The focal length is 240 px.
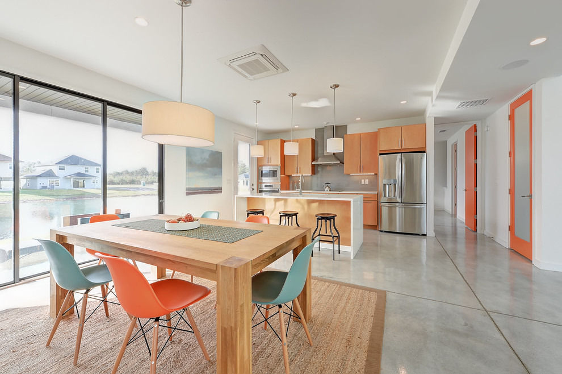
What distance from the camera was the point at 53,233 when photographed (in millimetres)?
1938

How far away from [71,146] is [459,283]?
16.6 ft

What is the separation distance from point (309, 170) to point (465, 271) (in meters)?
4.23

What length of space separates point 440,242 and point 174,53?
5237 millimetres

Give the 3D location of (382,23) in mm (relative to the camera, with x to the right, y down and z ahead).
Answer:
(967, -1563, 2246)

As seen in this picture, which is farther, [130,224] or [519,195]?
[519,195]

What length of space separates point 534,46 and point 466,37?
0.78 metres

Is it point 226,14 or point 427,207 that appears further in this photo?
point 427,207

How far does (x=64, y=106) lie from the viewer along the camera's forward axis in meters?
3.06

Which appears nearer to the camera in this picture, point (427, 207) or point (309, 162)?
point (427, 207)

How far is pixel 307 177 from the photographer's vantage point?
7.04m

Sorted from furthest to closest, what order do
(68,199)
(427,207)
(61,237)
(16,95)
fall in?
1. (427,207)
2. (68,199)
3. (16,95)
4. (61,237)

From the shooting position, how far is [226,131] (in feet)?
18.8

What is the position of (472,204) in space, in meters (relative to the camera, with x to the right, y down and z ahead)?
(4.36, 0.41, 5.37)

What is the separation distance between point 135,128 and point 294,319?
377 centimetres

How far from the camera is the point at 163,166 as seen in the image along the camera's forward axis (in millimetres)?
4203

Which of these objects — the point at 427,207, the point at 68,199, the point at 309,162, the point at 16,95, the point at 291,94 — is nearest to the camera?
the point at 16,95

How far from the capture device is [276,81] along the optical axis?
3.58m

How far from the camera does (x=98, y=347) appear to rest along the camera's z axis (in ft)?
5.38

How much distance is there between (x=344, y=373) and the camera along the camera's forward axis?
140 cm

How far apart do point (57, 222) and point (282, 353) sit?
3.25 m

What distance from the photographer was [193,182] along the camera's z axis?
15.8 feet

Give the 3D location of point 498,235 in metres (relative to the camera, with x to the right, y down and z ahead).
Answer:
(4.00, 0.89, 4.32)
